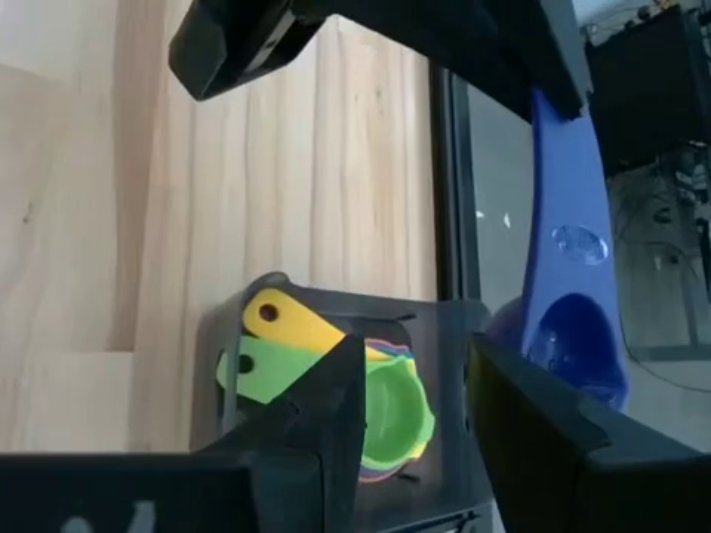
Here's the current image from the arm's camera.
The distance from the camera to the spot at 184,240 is 304 mm.
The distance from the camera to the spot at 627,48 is 2140 mm.
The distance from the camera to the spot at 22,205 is 255 mm.
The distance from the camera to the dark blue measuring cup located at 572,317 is 120 mm.
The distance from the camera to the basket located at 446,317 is 425 mm.
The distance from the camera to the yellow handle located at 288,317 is 268 mm.
